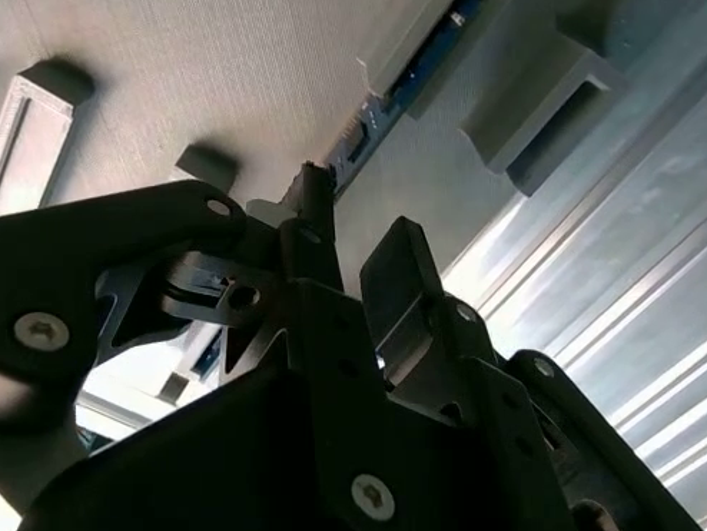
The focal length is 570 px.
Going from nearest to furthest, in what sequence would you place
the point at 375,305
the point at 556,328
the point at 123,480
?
the point at 123,480 < the point at 375,305 < the point at 556,328

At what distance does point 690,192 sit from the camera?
0.180 meters

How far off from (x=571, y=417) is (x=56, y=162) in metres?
0.149

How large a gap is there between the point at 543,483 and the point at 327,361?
3.5 centimetres

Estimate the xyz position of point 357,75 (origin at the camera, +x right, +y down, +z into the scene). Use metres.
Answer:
(0.001, -0.052, 0.155)

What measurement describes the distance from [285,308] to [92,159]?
0.340ft

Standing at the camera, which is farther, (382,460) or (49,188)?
(49,188)

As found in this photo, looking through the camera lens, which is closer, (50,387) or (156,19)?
(50,387)

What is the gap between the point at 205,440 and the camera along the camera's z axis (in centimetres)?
7.0

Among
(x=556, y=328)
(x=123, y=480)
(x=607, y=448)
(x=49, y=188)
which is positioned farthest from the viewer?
(x=556, y=328)

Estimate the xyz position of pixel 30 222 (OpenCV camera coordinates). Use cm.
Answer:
(-5.0, -0.7, 8.4)

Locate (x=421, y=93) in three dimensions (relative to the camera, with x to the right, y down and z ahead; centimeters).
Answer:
(1.6, -4.0, 13.3)

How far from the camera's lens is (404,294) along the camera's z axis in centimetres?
13.9

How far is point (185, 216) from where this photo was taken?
0.105 metres

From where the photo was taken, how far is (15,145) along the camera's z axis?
0.155 meters

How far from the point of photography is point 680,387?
0.733 ft

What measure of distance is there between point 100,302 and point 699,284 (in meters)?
0.192

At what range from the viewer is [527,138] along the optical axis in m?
0.140

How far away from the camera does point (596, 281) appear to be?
0.647 feet

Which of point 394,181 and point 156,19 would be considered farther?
point 394,181

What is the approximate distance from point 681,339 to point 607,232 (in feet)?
0.188

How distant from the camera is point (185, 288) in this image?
0.353 feet
